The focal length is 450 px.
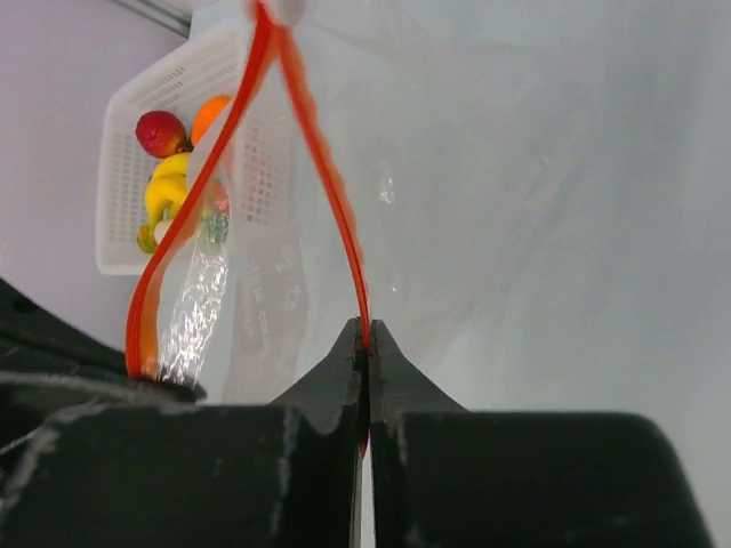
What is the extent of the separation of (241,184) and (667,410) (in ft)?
1.322

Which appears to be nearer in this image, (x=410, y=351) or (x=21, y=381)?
(x=21, y=381)

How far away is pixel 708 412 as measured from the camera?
27.2cm

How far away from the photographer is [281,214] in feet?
1.603

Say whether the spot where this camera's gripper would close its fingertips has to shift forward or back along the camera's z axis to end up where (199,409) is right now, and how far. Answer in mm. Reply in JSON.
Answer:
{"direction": "back", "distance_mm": 117}

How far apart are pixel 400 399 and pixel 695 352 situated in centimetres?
28.3

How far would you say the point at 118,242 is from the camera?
63.5cm

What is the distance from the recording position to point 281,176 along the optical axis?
19.36 inches

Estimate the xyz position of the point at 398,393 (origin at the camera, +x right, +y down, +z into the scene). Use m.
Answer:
(0.005, 0.021, 0.084)

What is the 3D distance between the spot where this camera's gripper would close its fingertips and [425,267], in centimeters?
27.2

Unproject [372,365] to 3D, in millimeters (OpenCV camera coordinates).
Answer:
(0, 18, 100)

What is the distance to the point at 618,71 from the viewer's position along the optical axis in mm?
324

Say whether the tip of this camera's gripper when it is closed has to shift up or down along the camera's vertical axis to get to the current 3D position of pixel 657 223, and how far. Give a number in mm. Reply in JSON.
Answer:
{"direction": "up", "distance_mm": 60}

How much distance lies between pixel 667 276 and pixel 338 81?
1.303 feet

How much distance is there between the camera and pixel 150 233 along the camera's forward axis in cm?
63.5

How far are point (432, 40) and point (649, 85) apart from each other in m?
0.211

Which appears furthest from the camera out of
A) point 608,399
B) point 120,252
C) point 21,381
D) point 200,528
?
point 120,252

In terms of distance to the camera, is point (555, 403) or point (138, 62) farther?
point (138, 62)

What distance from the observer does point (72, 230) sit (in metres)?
0.651

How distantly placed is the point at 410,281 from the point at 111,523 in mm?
398

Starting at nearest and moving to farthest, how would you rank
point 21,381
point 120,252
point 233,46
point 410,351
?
point 21,381
point 410,351
point 233,46
point 120,252

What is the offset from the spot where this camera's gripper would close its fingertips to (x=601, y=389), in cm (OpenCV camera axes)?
(16.4, 5.7, 16.1)

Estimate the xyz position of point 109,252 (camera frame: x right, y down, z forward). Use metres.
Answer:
(-0.384, -0.048, 0.626)

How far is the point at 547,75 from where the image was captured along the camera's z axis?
0.357 m

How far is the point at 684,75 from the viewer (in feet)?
0.974

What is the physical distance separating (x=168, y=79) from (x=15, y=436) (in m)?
0.566

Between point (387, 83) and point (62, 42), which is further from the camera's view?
point (62, 42)
